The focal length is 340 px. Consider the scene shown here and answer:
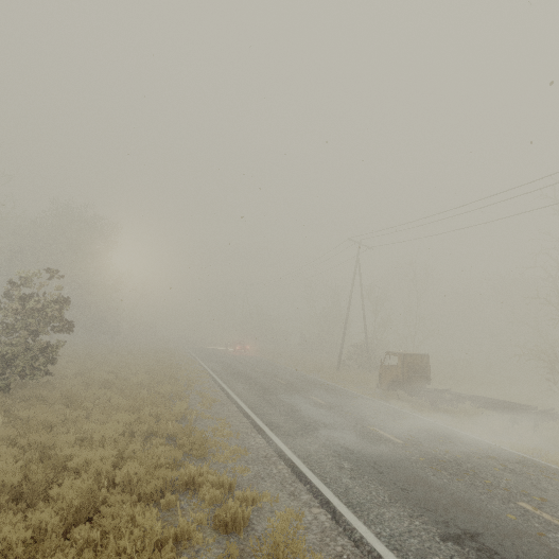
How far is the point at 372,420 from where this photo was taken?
12.7 meters

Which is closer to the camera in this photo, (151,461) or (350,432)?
(151,461)

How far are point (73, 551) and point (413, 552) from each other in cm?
494

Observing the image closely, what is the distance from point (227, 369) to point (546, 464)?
18.1m

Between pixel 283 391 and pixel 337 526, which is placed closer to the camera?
pixel 337 526

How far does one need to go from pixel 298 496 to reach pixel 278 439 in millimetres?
3051

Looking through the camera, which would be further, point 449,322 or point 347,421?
point 449,322

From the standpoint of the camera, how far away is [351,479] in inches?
297

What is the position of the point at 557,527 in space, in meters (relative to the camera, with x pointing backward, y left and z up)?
(-6.17, -4.84, -4.36)

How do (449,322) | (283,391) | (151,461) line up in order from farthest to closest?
(449,322), (283,391), (151,461)

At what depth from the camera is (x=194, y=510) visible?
6.12 m

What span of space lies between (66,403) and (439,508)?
40.1 ft

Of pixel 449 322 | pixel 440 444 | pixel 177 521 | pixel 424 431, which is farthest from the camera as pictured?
pixel 449 322

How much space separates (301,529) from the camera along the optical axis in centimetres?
585

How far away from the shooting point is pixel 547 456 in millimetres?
10984

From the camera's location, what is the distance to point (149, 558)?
4.50 meters

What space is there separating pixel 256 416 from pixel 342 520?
661cm

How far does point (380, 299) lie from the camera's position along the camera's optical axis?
34.8 meters

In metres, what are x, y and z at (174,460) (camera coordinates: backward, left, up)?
(-8.22, 2.59, -4.47)
